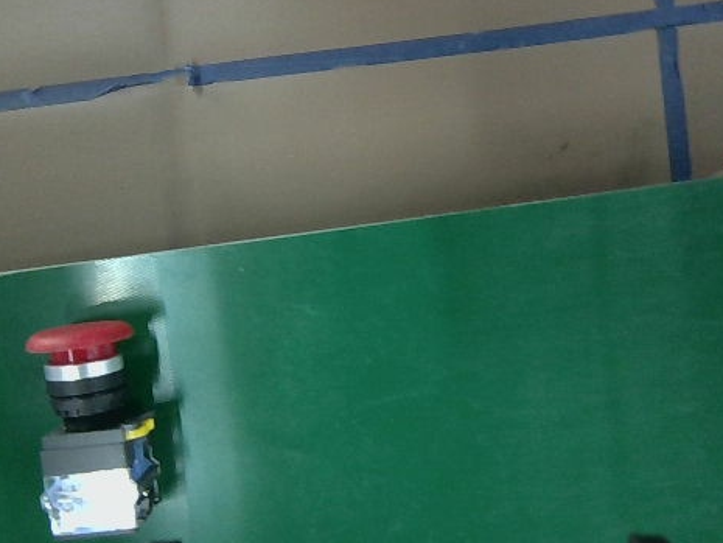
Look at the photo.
Query: What's the depth to the surface at x=279, y=479? Reply in plain English.
Result: Somewhere near 292 millimetres.
Query: Seen from the camera, which is farther off, the surface at x=557, y=374 or the surface at x=394, y=207? Reply in plain English.
Result: The surface at x=394, y=207.
Query: Range to the surface at x=476, y=417? Reply in plain English.
Result: Looks like 290 millimetres.
Query: Quick one: depth of the surface at x=541, y=294? Reply in plain English.
Result: The depth is 291 millimetres.
